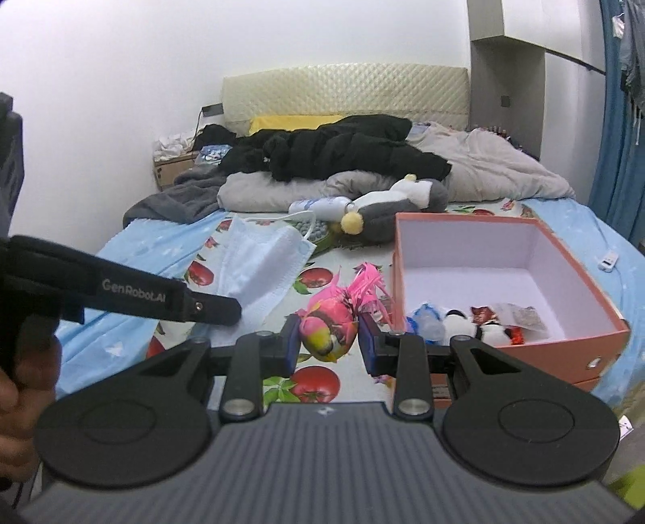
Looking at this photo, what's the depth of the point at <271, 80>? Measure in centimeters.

Roughly 184.9 centimeters.

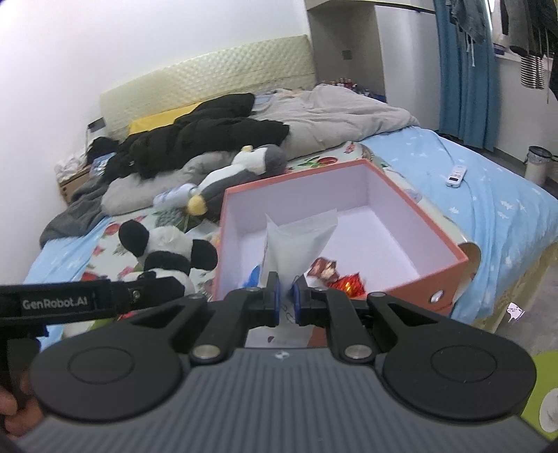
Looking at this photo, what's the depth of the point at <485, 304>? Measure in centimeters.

Roughly 33.3 centimeters.

